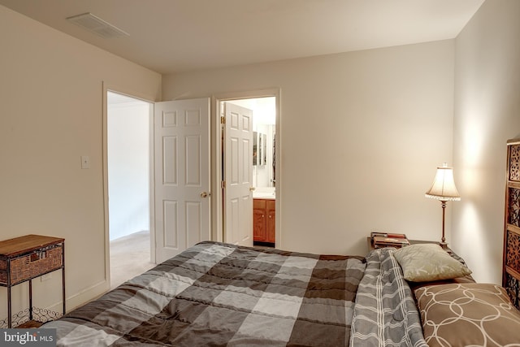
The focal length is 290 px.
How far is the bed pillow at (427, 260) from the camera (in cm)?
146.1
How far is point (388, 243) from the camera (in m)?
2.52
